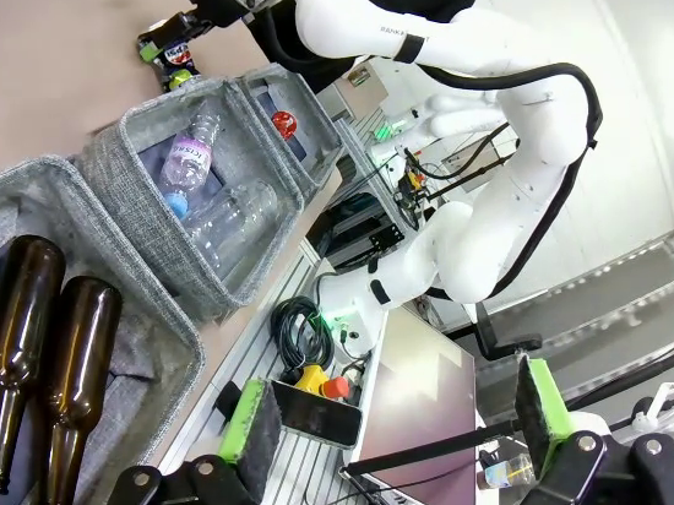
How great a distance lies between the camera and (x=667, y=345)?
232.4 cm

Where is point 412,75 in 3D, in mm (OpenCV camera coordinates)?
(527, -1220, 2878)

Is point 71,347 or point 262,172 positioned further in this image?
point 262,172

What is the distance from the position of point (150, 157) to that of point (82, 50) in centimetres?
17.9

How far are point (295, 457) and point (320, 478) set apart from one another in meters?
0.075

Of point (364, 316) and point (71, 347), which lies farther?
point (364, 316)

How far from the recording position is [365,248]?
7.120 ft

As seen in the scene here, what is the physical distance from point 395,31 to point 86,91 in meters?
0.381

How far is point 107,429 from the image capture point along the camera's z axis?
316 millimetres

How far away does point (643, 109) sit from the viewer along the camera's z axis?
2.571 meters

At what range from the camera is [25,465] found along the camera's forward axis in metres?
0.242

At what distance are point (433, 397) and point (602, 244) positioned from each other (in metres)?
2.747

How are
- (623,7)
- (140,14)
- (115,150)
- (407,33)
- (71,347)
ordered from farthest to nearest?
(623,7), (140,14), (407,33), (115,150), (71,347)

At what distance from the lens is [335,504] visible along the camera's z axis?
74.0 cm

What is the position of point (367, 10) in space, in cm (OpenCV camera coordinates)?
(3.9, -29.1, 48.0)

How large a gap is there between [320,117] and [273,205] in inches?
14.41

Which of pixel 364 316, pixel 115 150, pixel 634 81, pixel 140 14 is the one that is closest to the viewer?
pixel 115 150

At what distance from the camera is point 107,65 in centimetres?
50.2

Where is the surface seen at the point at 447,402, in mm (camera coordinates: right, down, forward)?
(293, 390, 1094)

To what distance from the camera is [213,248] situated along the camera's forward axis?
0.548 meters

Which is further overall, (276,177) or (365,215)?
(365,215)

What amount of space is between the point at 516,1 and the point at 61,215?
119.48 inches

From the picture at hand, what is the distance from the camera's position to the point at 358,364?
3.318 ft
